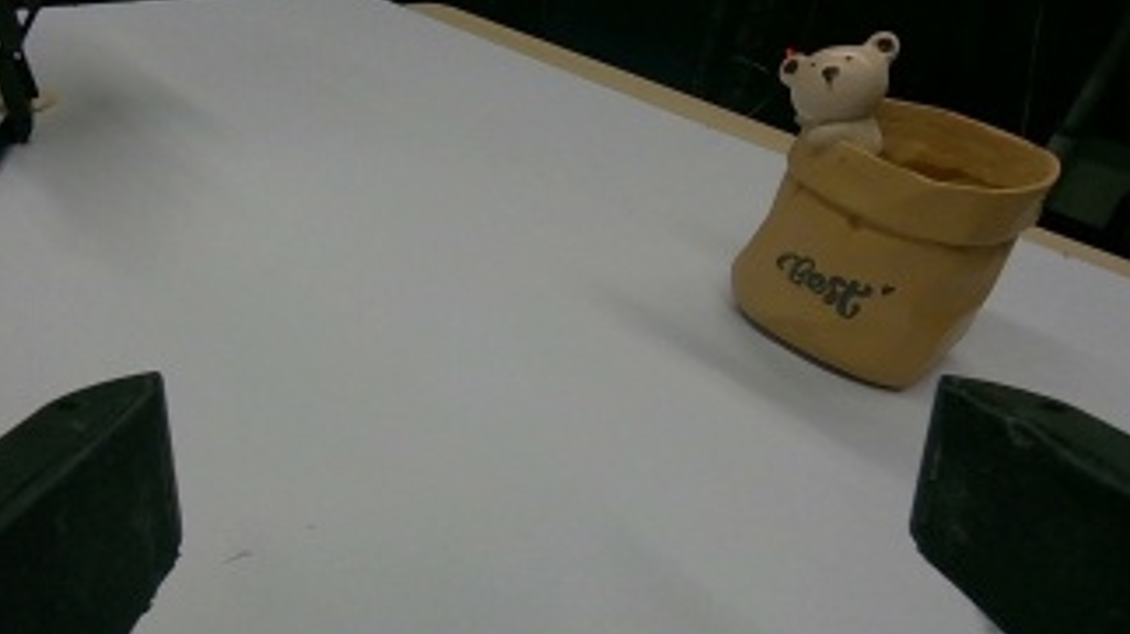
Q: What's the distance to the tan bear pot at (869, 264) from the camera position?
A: 9.5 in
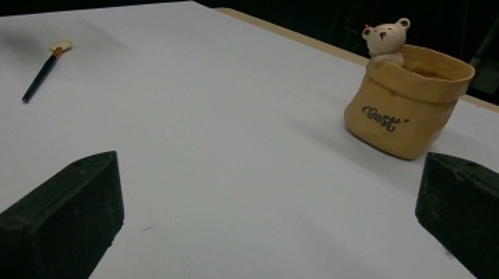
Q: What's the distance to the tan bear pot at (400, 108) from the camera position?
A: 9.5 in
